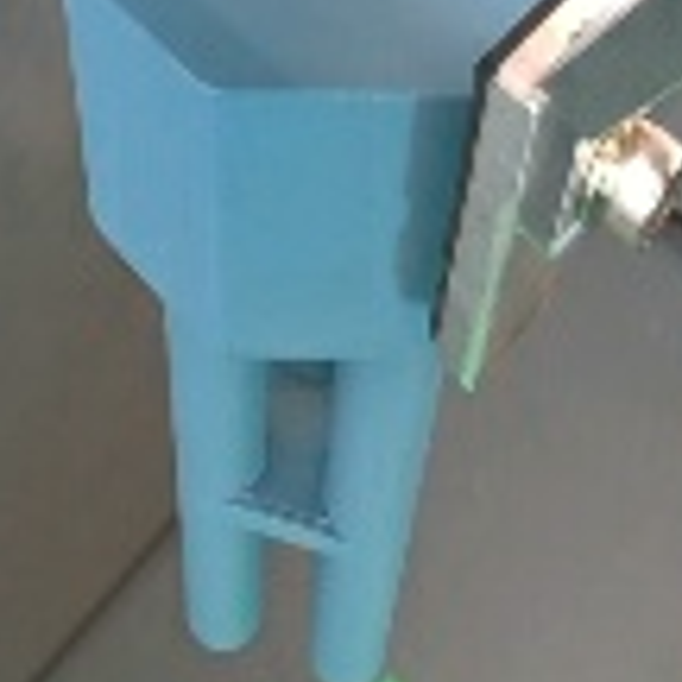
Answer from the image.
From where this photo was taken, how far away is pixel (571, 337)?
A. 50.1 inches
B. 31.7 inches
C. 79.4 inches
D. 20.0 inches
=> D
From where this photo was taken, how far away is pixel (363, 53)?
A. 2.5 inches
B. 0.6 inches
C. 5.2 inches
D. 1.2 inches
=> C
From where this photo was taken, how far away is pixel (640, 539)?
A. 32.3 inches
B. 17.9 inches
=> B
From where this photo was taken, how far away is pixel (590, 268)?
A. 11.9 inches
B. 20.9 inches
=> B
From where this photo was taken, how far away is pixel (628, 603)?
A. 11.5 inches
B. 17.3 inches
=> B
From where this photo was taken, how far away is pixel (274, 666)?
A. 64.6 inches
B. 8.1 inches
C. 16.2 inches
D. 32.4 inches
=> C
